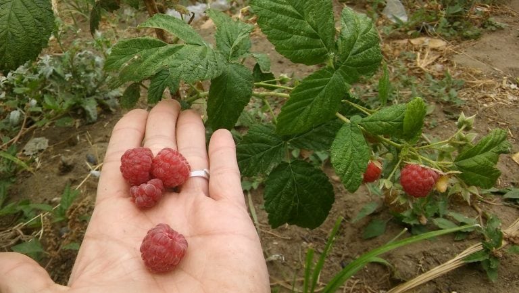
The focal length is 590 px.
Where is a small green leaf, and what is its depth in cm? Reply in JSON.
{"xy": [357, 47], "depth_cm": 27.4}
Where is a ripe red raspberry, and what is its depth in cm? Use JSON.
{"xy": [163, 248], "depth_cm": 26.5}
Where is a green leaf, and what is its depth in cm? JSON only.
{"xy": [163, 57], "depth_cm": 27.5}
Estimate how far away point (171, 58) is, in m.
0.274
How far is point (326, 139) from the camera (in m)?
0.299
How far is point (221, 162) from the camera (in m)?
0.299
